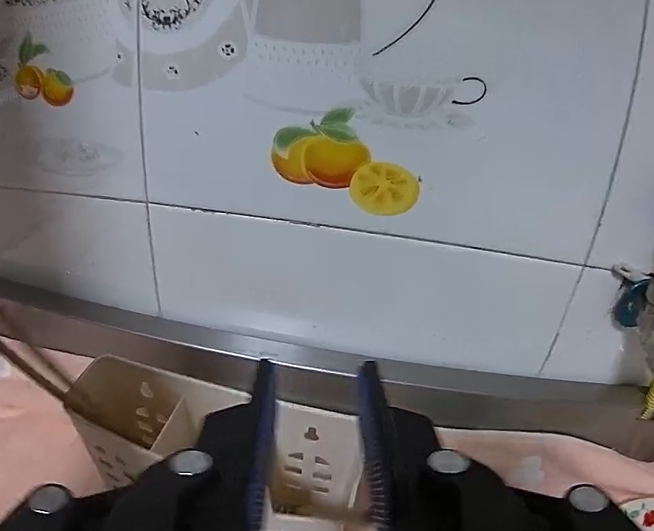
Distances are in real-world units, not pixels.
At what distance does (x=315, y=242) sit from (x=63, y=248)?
9.21 inches

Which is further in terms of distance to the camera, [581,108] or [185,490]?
[581,108]

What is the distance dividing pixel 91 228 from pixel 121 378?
0.442ft

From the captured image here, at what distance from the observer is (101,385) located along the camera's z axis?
30.3 centimetres

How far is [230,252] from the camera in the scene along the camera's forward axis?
35.0 cm

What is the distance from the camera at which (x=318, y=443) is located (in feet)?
0.98

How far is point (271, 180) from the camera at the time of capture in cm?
31.4

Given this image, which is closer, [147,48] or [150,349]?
[147,48]

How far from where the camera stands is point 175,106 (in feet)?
0.98

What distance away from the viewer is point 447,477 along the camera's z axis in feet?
0.26

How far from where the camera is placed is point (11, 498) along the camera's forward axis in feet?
1.03

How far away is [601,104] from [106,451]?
39.0 centimetres

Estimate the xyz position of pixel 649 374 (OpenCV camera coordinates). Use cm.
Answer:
(29.0, 9.9, 34.2)

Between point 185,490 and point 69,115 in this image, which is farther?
point 69,115

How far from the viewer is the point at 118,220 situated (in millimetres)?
353

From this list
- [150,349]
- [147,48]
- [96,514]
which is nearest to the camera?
[96,514]

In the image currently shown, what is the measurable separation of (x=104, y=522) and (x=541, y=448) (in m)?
0.38

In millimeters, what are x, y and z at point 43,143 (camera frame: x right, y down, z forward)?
(-233, -100, 328)

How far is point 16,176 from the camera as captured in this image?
348 mm

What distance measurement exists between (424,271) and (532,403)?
0.492 feet

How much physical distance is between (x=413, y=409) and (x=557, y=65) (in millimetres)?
279

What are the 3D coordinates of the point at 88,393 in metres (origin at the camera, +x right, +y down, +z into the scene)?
(-0.163, 0.089, 0.286)

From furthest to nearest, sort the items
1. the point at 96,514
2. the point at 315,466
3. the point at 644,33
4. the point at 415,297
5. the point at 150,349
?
the point at 150,349 > the point at 415,297 > the point at 315,466 > the point at 644,33 > the point at 96,514
